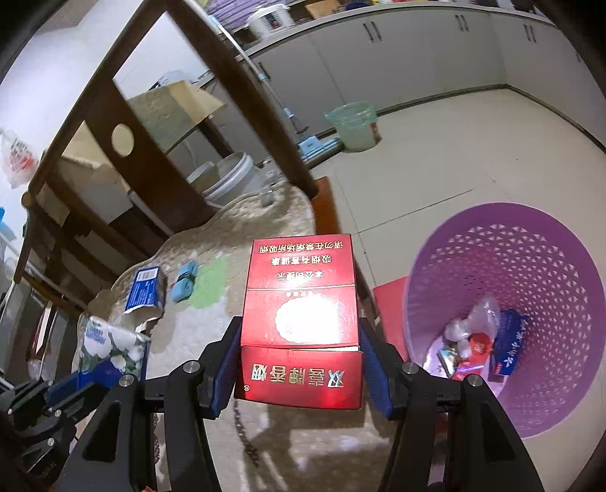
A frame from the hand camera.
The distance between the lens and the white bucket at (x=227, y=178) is 32.1 inches.
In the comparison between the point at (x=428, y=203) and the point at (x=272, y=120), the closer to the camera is the point at (x=272, y=120).
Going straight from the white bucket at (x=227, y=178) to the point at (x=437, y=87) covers 60.9 inches.
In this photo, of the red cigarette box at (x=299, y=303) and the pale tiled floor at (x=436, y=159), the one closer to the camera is the red cigarette box.
